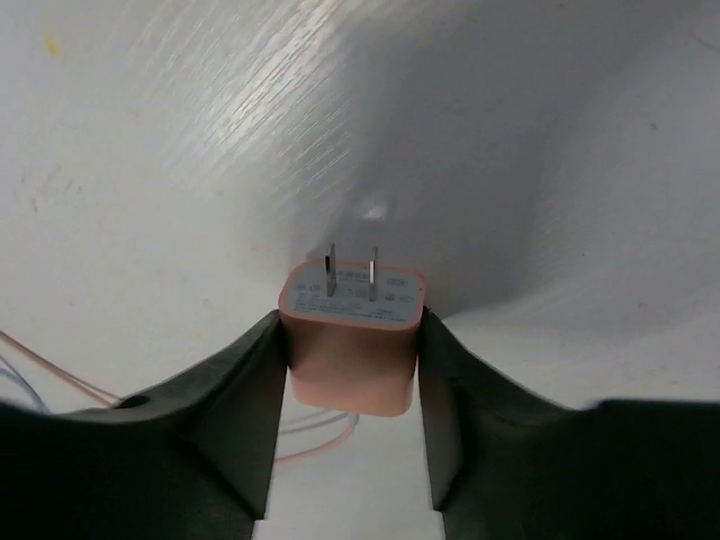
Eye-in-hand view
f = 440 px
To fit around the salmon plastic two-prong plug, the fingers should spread 38 mm.
